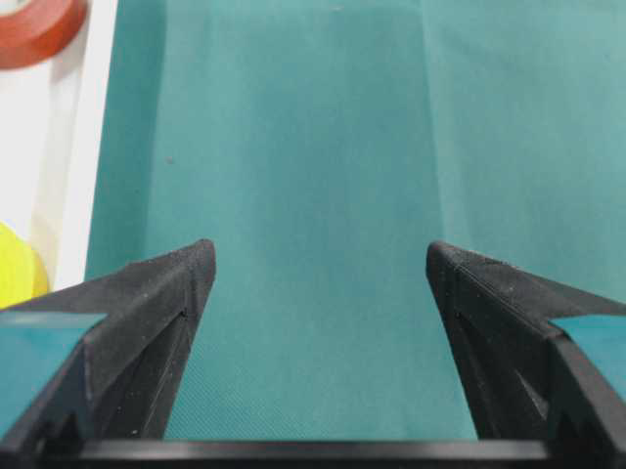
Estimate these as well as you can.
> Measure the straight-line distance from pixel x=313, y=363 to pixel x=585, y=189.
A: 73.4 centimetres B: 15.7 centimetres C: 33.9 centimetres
B: 15.7 centimetres
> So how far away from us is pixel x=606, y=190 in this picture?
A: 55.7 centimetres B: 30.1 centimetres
B: 30.1 centimetres
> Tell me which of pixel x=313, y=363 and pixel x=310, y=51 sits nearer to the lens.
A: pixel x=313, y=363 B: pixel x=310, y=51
A: pixel x=313, y=363
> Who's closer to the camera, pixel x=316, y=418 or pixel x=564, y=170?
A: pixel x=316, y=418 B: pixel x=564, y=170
A: pixel x=316, y=418
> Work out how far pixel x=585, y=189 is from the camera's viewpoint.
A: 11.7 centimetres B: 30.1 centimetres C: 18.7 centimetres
B: 30.1 centimetres
